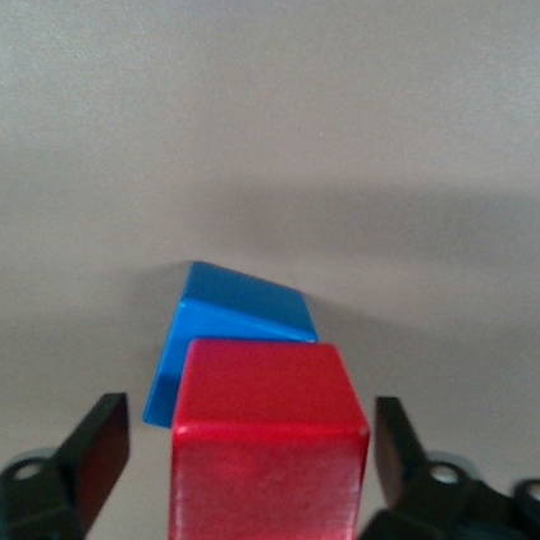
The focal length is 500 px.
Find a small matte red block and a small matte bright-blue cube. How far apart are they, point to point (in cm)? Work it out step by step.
Small matte red block: at (266, 439), depth ≈ 12.3 cm
Small matte bright-blue cube: at (241, 300), depth ≈ 18.5 cm
Difference in the image plane ≈ 2.9 cm
Depth difference = 18.5 − 12.3 = 6.2 cm
Total distance = √(difference in the image plane² + depth difference²) = √(2.9² + 6.2²) = 6.8 cm
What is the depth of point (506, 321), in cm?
22.9
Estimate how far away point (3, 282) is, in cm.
20.6
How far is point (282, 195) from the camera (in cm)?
20.7
